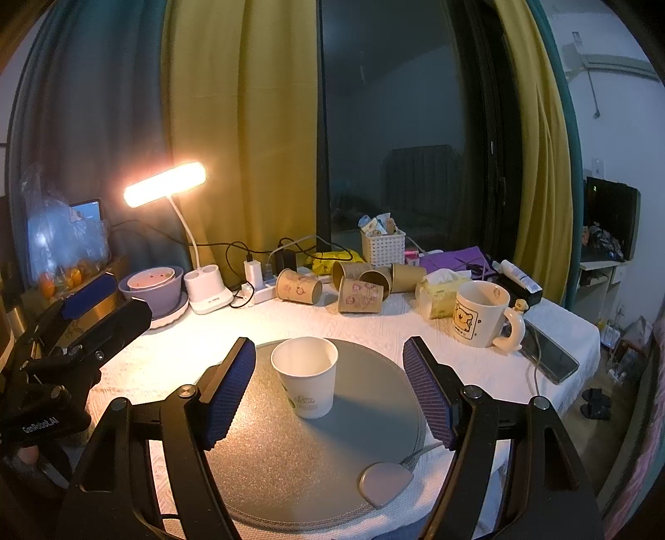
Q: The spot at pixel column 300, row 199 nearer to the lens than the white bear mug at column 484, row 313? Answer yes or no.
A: No
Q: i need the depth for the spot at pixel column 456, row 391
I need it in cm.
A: About 7.3 centimeters
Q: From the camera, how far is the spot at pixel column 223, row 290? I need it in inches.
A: About 23.2 inches
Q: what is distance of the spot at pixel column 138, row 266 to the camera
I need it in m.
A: About 0.545 meters
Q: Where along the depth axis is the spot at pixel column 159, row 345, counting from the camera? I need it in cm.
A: About 39.4 centimeters
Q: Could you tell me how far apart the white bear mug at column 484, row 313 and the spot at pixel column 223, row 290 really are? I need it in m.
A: About 0.557 meters
